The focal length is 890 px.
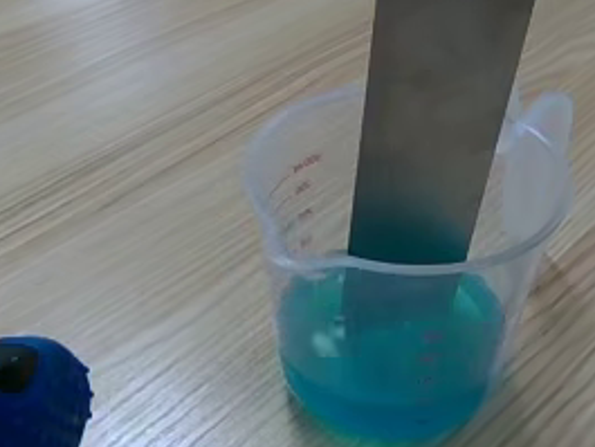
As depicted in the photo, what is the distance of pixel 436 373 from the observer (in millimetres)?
256

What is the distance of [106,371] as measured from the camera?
1.020 ft

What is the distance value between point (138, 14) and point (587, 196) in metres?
0.278

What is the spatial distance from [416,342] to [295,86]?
9.58 inches

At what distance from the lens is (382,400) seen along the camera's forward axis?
10.43 inches

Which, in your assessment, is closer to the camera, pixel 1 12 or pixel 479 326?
pixel 479 326

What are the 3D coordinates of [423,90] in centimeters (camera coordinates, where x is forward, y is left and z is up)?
(22.7, -3.2, 3.3)

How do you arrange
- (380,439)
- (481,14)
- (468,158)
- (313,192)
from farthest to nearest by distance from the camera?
(313,192)
(380,439)
(468,158)
(481,14)

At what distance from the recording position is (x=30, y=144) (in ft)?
1.386

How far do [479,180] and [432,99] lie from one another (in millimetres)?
32

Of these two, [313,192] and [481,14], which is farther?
[313,192]

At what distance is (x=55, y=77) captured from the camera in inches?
18.54

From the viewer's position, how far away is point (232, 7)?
53.3cm

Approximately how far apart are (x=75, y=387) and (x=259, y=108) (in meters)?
0.347

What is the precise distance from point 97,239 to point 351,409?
0.146m

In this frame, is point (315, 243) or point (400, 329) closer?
point (400, 329)

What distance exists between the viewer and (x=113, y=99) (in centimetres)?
45.3

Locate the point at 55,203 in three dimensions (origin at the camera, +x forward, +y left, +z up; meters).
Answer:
(0.387, 0.102, 0.007)

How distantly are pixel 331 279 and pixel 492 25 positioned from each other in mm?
76

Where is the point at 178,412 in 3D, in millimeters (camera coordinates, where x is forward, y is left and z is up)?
(295, 40, -64)

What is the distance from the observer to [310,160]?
29.3cm

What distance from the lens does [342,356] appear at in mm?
257

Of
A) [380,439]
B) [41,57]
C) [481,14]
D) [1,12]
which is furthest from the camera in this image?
[1,12]
